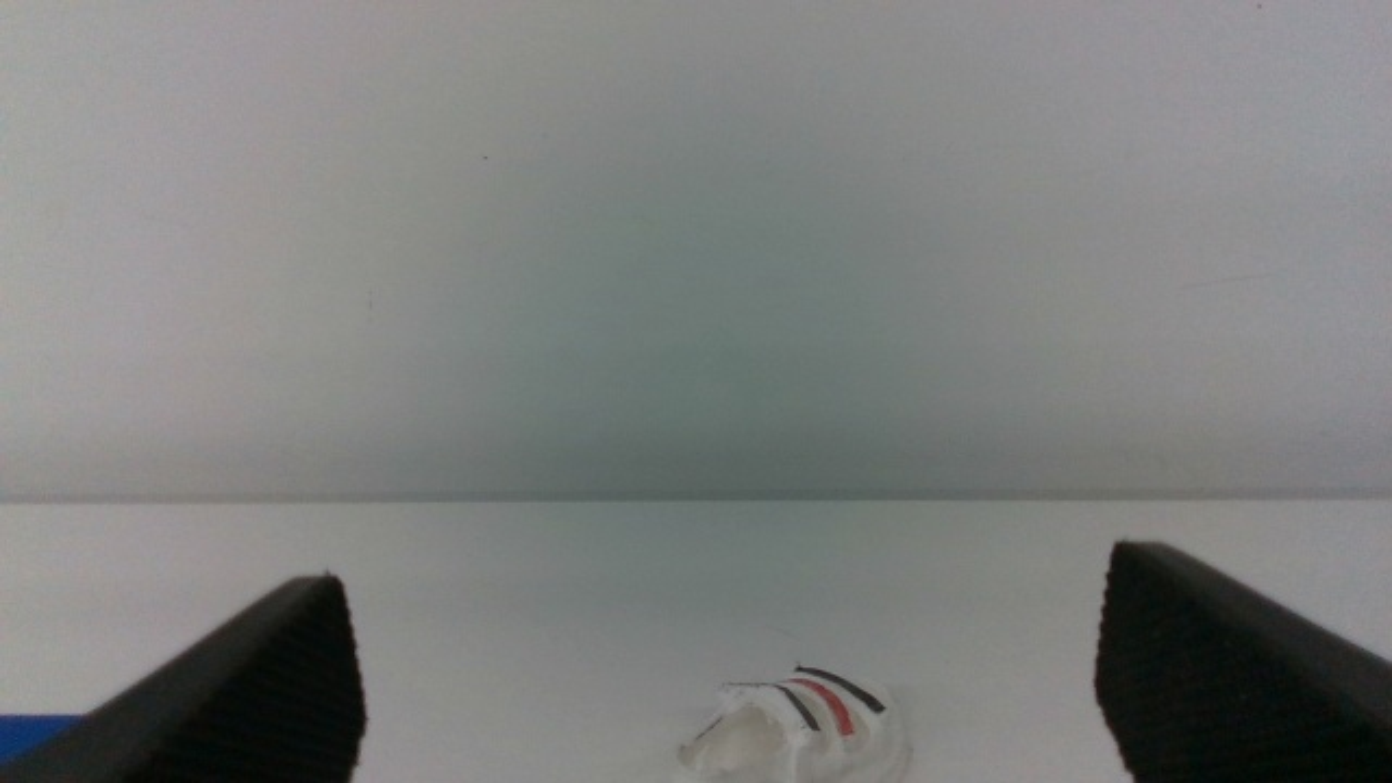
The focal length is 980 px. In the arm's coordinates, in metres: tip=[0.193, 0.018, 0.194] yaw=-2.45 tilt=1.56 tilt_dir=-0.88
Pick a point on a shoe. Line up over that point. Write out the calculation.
Shoe: at (794, 718)
Going straight down, the gripper lands: below the image
Gap right in the image ≈ 0.038 m
Gap up in the image ≈ 0.206 m
Image right, in the arm's axes = (cos(yaw), sin(yaw)) = (cos(-2.45), sin(-2.45)) = (-0.770, -0.638)
Image up, in the arm's axes = (-sin(yaw), cos(yaw)) = (0.638, -0.770)
Move = gap right * image right + gap up * image up = 0.038 * (-0.770, -0.638) + 0.206 * (0.638, -0.770) = (0.102, -0.183) m
Target = tip + move = (0.193, 0.018) + (0.102, -0.183) = (0.295, -0.165) m
Length of the move = sqrt(0.102^2 + (-0.183)^2) = 0.210 m
Already lined up (within 0.02 m)? 0.210 >= 0.02, so no
